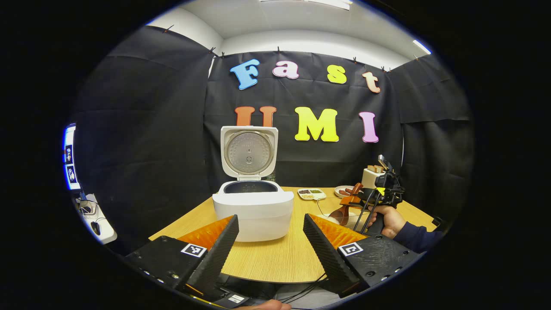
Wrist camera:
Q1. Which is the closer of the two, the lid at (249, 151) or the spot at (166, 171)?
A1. the lid at (249, 151)

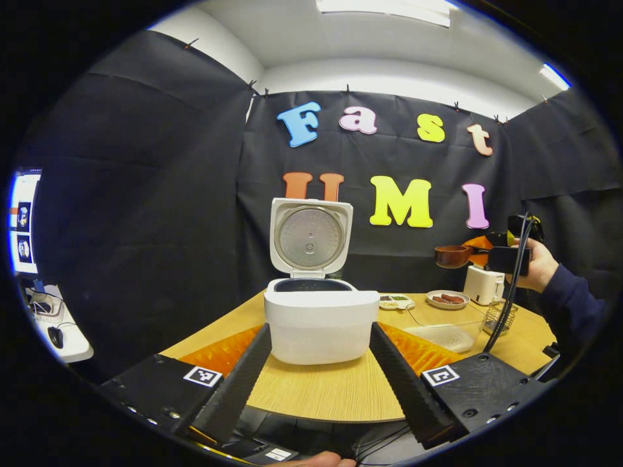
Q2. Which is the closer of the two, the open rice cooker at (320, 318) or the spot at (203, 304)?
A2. the open rice cooker at (320, 318)

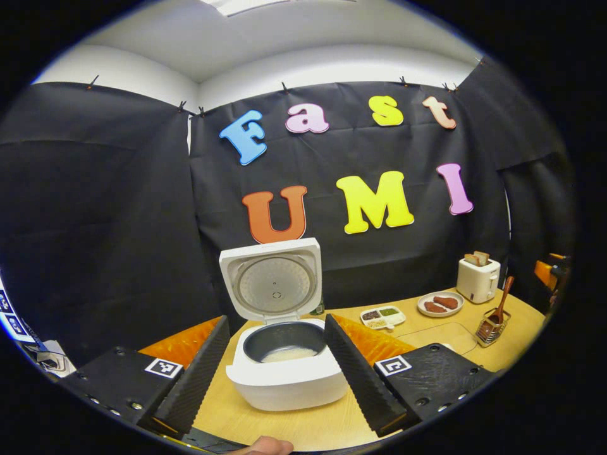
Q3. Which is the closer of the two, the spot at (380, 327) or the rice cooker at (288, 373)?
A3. the rice cooker at (288, 373)

